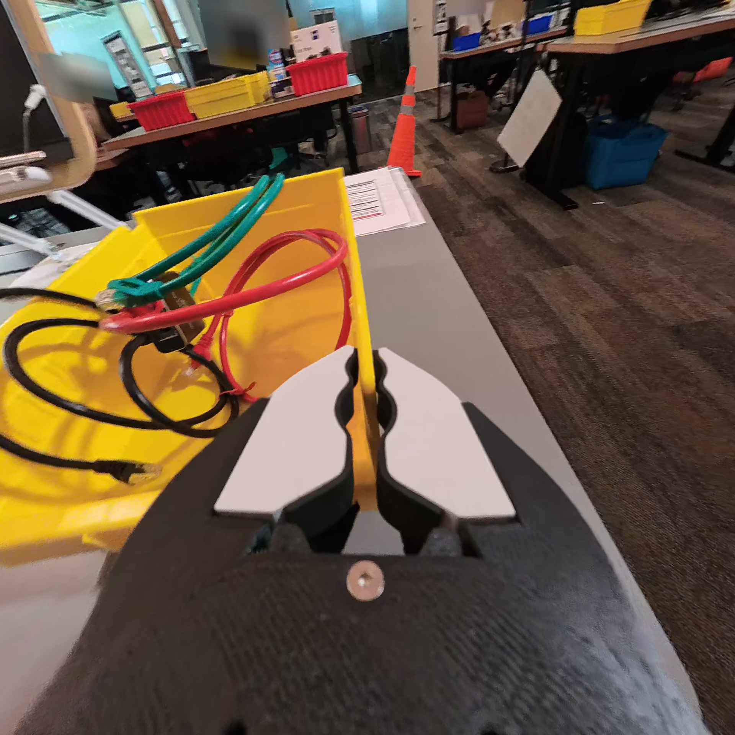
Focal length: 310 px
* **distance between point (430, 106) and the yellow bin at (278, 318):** 6246 mm
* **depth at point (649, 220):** 1666 mm
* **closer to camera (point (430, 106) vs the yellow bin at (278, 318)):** the yellow bin at (278, 318)
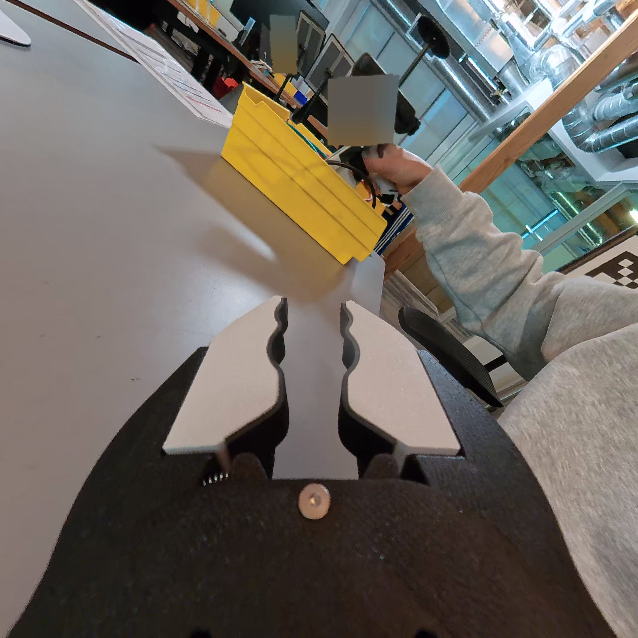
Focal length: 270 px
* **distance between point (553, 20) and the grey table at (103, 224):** 4655 mm
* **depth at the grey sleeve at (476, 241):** 437 mm
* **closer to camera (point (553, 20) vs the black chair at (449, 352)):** the black chair at (449, 352)
